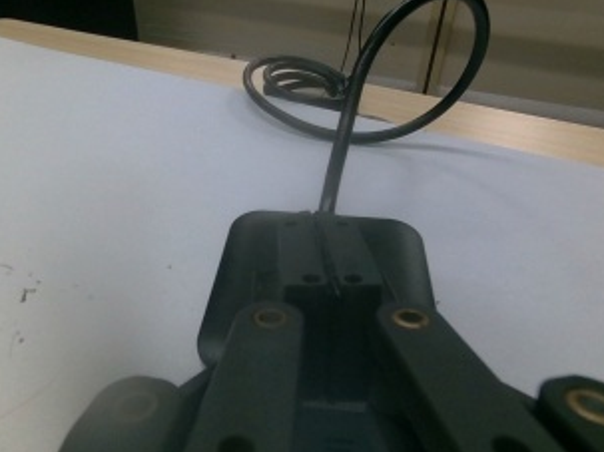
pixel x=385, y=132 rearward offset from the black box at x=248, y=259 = 17.3 cm.
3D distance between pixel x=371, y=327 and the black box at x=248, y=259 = 3.9 cm.
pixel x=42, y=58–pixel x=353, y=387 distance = 43.9 cm.
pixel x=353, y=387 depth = 8.3 cm.
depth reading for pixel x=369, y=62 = 19.2 cm.
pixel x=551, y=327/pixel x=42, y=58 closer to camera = Pixel x=551, y=327.
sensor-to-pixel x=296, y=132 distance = 29.3 cm.
